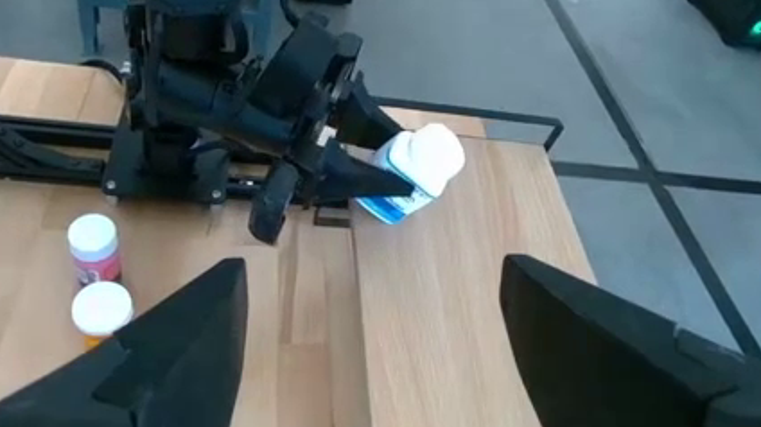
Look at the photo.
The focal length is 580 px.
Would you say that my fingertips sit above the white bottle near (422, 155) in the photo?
no
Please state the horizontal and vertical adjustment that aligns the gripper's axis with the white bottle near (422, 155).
2.2 inches right, then 2.7 inches down
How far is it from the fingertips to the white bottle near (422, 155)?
roughly 12.1 inches
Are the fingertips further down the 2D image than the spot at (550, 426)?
no
